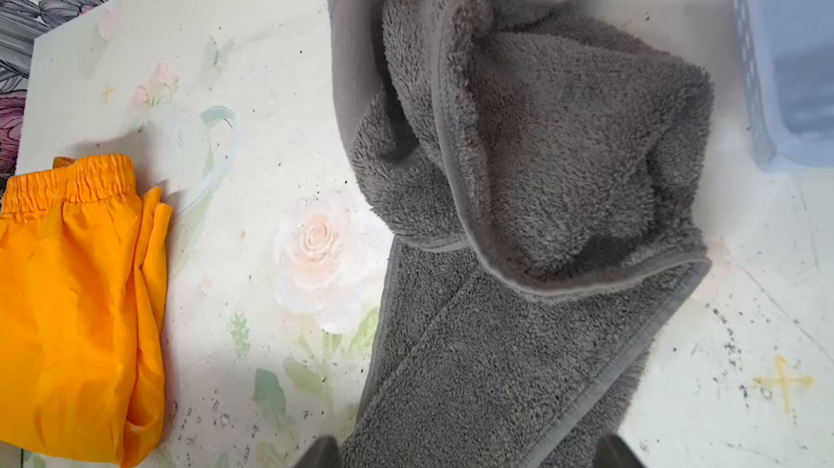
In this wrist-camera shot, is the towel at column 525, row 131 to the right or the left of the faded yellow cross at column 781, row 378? Left.
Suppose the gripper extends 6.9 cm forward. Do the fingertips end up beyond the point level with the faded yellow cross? No.
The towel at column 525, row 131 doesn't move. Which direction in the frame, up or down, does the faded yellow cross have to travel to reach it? Up.
